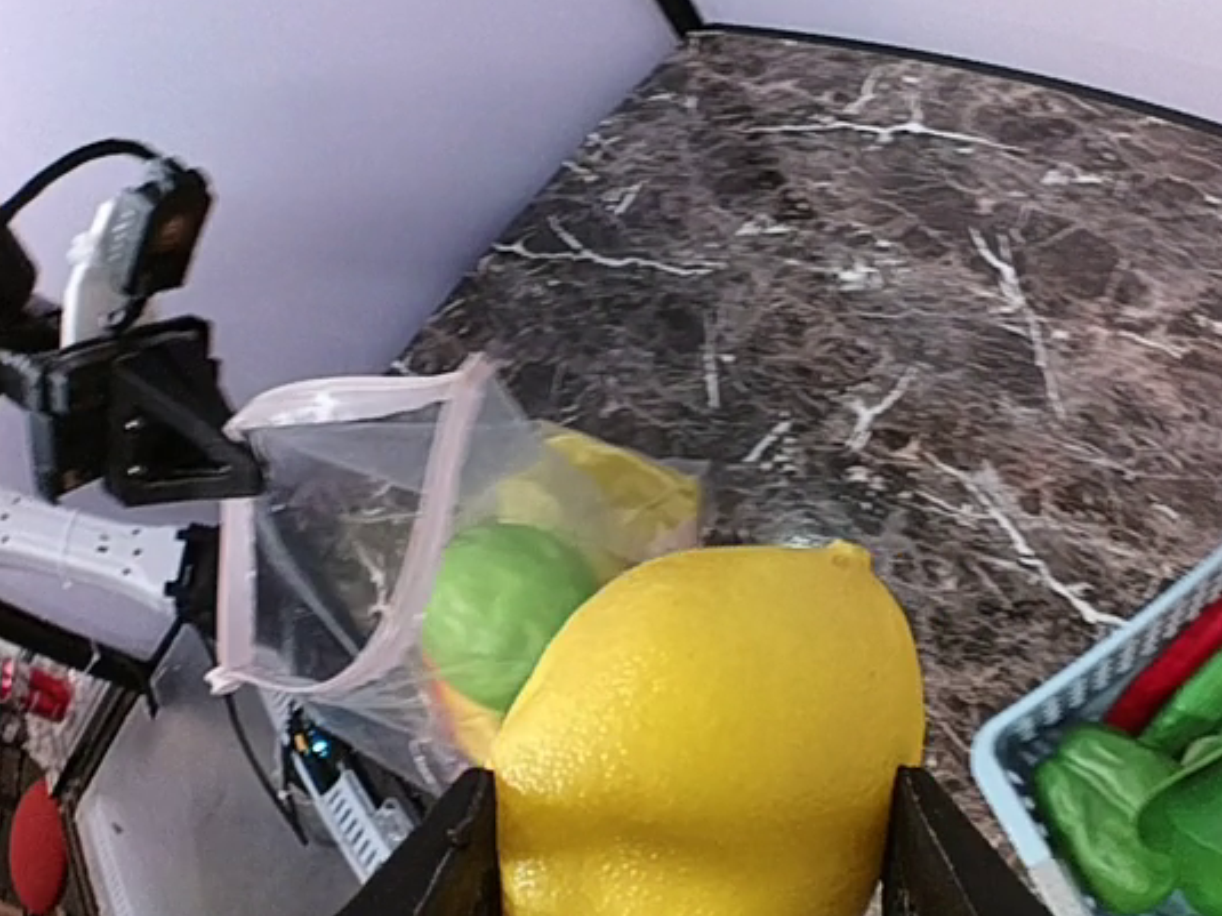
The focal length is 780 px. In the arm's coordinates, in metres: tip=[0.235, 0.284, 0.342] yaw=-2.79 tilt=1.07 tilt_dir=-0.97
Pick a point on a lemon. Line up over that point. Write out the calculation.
Lemon: at (702, 743)
Where the gripper would land: (696, 810)
Gap right in the image: about 0.008 m
Gap up in the image: about 0.007 m
Image right, in the arm's axes = (cos(yaw), sin(yaw)) = (cos(-2.79), sin(-2.79)) = (-0.939, -0.344)
Image up, in the arm's axes = (-sin(yaw), cos(yaw)) = (0.344, -0.939)
Move = gap right * image right + gap up * image up = 0.008 * (-0.939, -0.344) + 0.007 * (0.344, -0.939) = (-0.005, -0.009) m
Goal = tip + move = (0.235, 0.284) + (-0.005, -0.009) = (0.230, 0.275) m
Length of the move = sqrt((-0.005)^2 + (-0.009)^2) = 0.010 m
Lined up already (within 0.02 m)? 0.010 < 0.02, so yes
